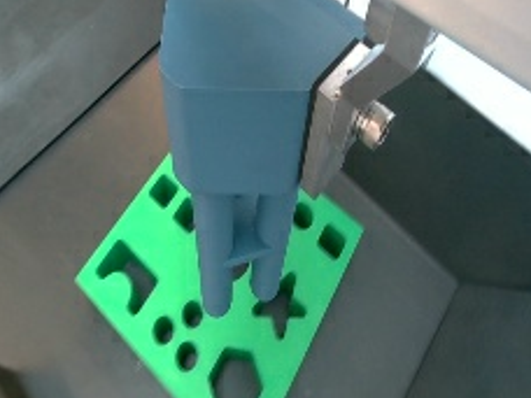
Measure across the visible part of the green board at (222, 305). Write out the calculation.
Physical size: about 24.0 cm
Endpoints: (99, 247), (309, 347)
Size in the image = sqrt((309 - 99)^2 + (347 - 247)^2) = 233 px
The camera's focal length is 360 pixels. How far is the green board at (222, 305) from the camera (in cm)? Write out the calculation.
Distance from the camera = focal length * physical size / size in the image = 360 * 24.0 / 233 = 37.1 cm
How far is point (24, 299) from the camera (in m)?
0.433
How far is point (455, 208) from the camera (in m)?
0.408
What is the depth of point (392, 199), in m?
0.463
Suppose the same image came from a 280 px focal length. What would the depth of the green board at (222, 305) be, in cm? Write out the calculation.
Distance from the camera = focal length * physical size / size in the image = 280 * 24.0 / 233 = 28.8 cm
